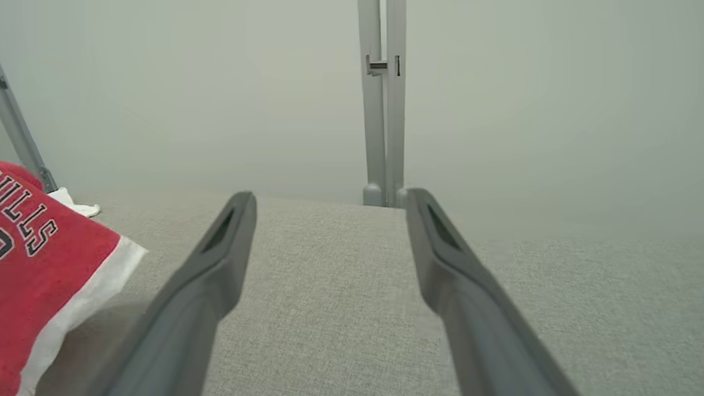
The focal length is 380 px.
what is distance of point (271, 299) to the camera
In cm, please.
approximately 34.2 centimeters
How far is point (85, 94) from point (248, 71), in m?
approximately 0.476 meters
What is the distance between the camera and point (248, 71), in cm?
approximately 73.5 centimeters
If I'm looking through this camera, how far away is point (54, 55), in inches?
approximately 33.1 inches
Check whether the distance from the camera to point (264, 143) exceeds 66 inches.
no
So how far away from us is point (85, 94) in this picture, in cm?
approximately 87.2 centimeters
